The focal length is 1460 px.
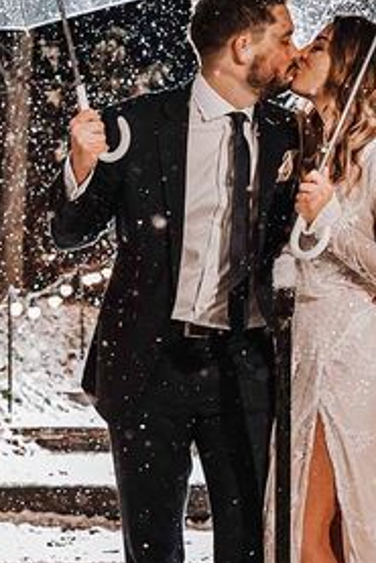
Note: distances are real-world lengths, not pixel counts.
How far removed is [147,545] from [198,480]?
3.51m

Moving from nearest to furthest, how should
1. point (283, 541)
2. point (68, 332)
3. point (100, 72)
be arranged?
1. point (283, 541)
2. point (68, 332)
3. point (100, 72)

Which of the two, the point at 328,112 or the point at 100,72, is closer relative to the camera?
the point at 328,112

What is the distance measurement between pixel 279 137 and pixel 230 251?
1.15ft

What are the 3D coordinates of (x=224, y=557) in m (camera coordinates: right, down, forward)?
(0.10, 0.76, 4.05)

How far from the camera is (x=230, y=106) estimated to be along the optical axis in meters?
4.04

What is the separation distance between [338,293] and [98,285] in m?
10.2

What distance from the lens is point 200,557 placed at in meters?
6.39

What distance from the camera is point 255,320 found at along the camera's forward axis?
4.00 meters

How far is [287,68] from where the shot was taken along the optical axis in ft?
13.3

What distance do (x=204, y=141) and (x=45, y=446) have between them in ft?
16.1

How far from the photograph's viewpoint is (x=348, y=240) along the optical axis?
3.80 meters

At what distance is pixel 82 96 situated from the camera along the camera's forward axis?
4019 millimetres

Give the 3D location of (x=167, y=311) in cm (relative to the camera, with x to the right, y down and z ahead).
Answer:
(-6, 8, 399)

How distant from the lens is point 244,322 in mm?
3993

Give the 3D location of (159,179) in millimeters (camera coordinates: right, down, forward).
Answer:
(-78, -279, 3997)

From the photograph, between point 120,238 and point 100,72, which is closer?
point 120,238

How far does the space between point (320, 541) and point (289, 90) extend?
1260mm

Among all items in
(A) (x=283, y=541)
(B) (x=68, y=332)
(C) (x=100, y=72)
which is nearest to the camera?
(A) (x=283, y=541)

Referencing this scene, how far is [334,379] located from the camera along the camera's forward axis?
3.99m

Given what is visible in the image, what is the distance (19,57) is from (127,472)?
35.4 ft

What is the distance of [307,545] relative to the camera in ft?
13.2

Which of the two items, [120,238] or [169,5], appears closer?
[120,238]
